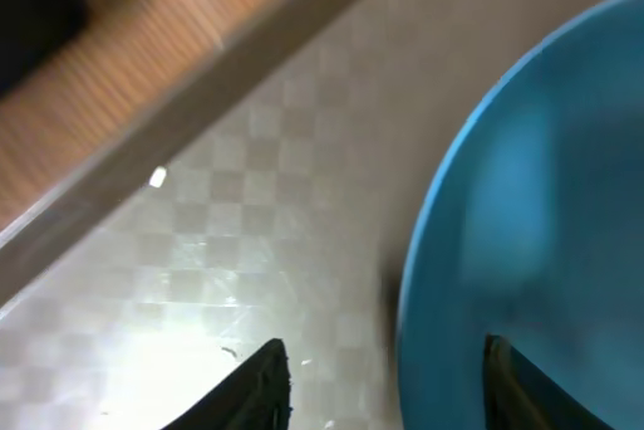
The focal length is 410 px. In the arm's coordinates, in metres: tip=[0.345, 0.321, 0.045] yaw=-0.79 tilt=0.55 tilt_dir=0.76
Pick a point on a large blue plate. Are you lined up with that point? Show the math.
Large blue plate: pixel (608, 189)
Spot straight below the gripper: (376, 339)
Offset right in the image ~ 0.083 m
Offset up in the image ~ 0.054 m
Image right, in the arm's axes = (cos(yaw), sin(yaw)) = (cos(-0.79), sin(-0.79)) = (0.704, -0.710)
Image up, in the arm's axes = (-sin(yaw), cos(yaw)) = (0.710, 0.704)
Move = offset right * image right + offset up * image up = 0.083 * (0.704, -0.710) + 0.054 * (0.710, 0.704) = (0.097, -0.021) m
Goal = tip + move = (0.345, 0.321) + (0.097, -0.021) = (0.442, 0.300) m
Length of the move = sqrt(0.097**2 + (-0.021)**2) = 0.099 m
Lined up (within 0.02 m)? 0.099 >= 0.02, so no
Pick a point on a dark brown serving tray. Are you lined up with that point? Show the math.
Dark brown serving tray: pixel (99, 107)
Spot straight below the gripper: (376, 339)
Offset right in the image ~ -0.106 m
Offset up in the image ~ 0.086 m
Image right, in the arm's axes = (cos(yaw), sin(yaw)) = (cos(-0.79), sin(-0.79)) = (0.704, -0.710)
Image up, in the arm's axes = (-sin(yaw), cos(yaw)) = (0.710, 0.704)
Move = offset right * image right + offset up * image up = -0.106 * (0.704, -0.710) + 0.086 * (0.710, 0.704) = (-0.014, 0.136) m
Goal = tip + move = (0.345, 0.321) + (-0.014, 0.136) = (0.331, 0.457) m
Length of the move = sqrt((-0.014)**2 + 0.136**2) = 0.137 m
Lined up (within 0.02 m)? 0.137 >= 0.02, so no
